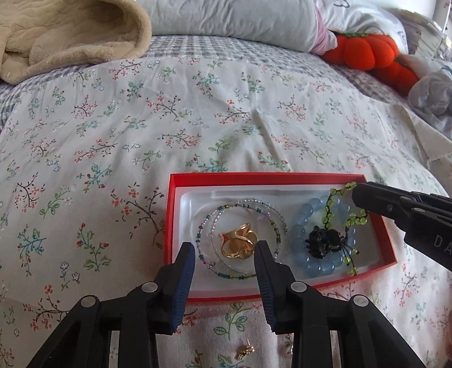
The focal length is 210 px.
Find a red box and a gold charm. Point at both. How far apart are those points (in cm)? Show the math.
Red box: pixel (193, 179), depth: about 16.0 cm
Gold charm: pixel (240, 240), depth: about 14.2 cm
Offset across the image: about 5.6 cm
Depth offset = 16.0 - 14.2 = 1.8 cm
Straight-line distance = sqrt(offset across the image^2 + depth offset^2) = sqrt(5.6^2 + 1.8^2) = 5.9 cm
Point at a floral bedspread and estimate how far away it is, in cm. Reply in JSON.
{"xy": [91, 145], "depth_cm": 23.6}
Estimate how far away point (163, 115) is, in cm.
30.7
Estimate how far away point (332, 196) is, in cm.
16.9
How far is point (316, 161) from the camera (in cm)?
25.3
